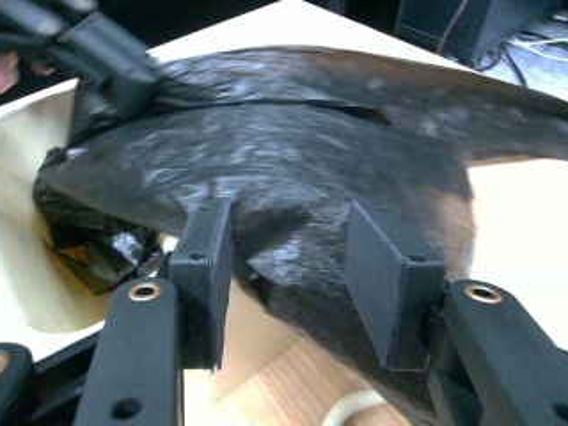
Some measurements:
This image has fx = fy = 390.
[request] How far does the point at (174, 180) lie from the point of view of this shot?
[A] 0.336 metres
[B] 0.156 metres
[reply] B
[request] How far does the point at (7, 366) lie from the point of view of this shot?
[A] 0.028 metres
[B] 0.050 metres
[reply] B
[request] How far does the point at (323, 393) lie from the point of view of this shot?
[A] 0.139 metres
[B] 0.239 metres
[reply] B
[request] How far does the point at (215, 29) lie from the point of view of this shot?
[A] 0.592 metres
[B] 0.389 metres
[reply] A
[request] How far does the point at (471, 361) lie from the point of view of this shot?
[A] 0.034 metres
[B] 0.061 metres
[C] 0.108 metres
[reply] B
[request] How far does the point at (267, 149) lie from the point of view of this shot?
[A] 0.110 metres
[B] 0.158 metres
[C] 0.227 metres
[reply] B
